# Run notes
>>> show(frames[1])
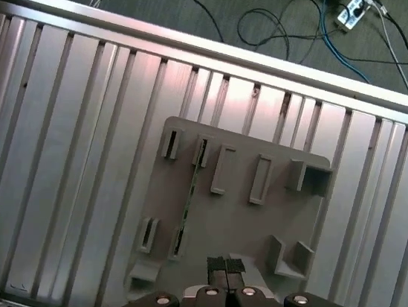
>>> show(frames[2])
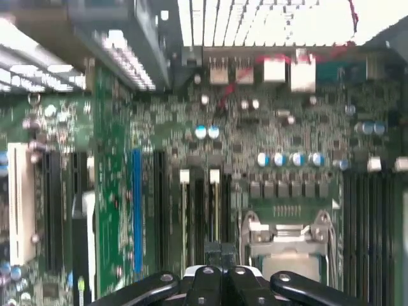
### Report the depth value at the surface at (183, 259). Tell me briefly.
The depth at the surface at (183, 259) is 0.190 metres.

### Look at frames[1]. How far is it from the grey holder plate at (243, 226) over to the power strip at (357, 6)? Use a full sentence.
Taking depth into account, the grey holder plate at (243, 226) and the power strip at (357, 6) are 1.203 metres apart.

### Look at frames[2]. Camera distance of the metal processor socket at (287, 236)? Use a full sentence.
The estimated depth of the metal processor socket at (287, 236) from the camera is 0.189 metres.

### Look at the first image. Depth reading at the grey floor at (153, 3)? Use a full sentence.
Relative to the camera, the grey floor at (153, 3) sits at a depth of 1.187 metres.

